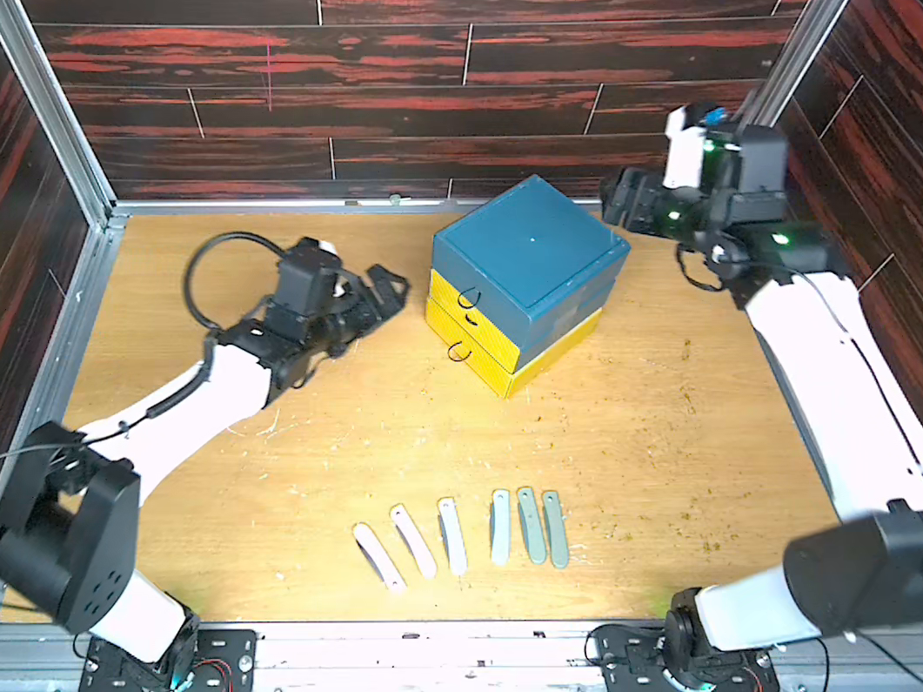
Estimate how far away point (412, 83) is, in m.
1.04
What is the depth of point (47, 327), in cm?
110.3
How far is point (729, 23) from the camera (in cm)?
96.1
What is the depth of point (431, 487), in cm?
89.7
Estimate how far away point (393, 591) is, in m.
0.81
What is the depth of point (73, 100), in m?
1.08
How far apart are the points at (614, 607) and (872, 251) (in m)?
0.58
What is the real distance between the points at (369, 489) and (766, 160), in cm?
63.0
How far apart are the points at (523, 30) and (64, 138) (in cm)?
78.3
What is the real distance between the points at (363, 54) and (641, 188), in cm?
50.5
